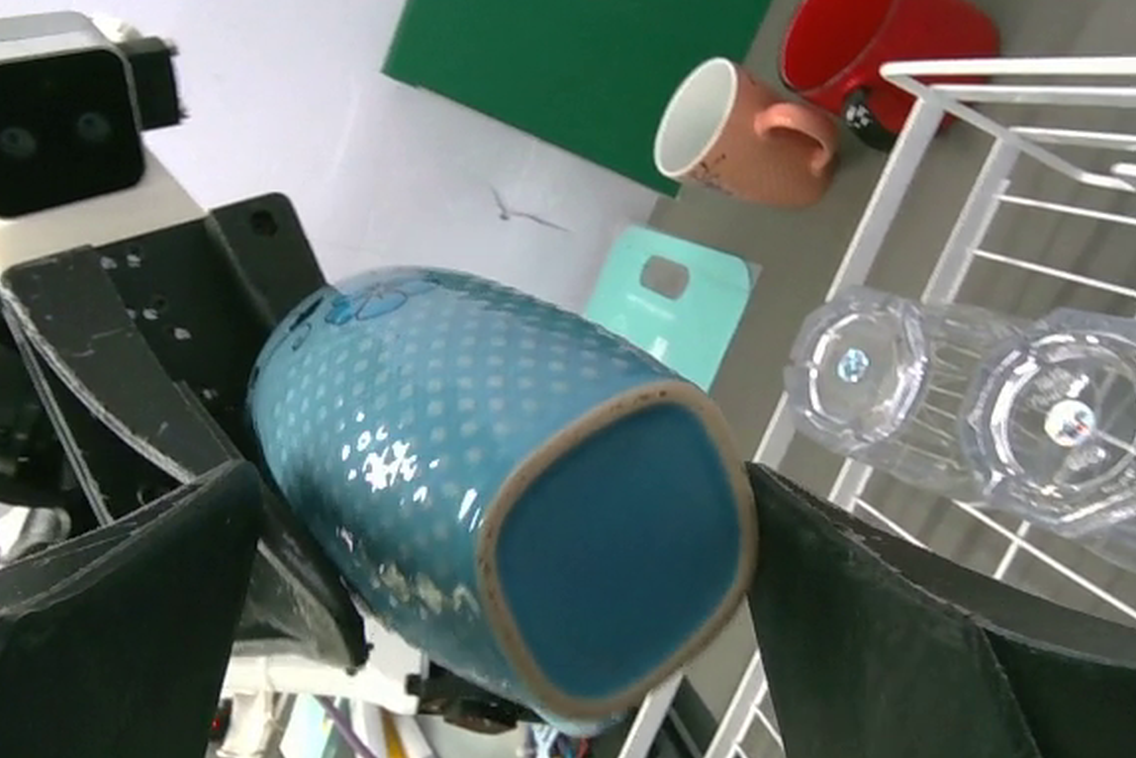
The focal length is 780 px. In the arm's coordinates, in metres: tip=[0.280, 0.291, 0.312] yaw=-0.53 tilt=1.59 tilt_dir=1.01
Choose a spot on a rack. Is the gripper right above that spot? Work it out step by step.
Rack: pixel (1051, 228)
Going straight down, the gripper lands at: (497, 477)
Error right in the picture ≈ 0.040 m
Error up in the picture ≈ 0.217 m
Picture right, in the arm's axes = (cos(yaw), sin(yaw)) = (cos(-0.53), sin(-0.53)) = (0.863, -0.506)
Picture up, in the arm's axes = (-sin(yaw), cos(yaw)) = (0.506, 0.863)
Move = error right × picture right + error up × picture up = 0.040 × (0.863, -0.506) + 0.217 × (0.506, 0.863) = (0.144, 0.167) m
New position = tip + move = (0.280, 0.291) + (0.144, 0.167) = (0.424, 0.458) m
Distance to move = √(0.144² + 0.167²) = 0.221 m
Lined up (within 0.02 m)? 0.221 ≥ 0.02, so no
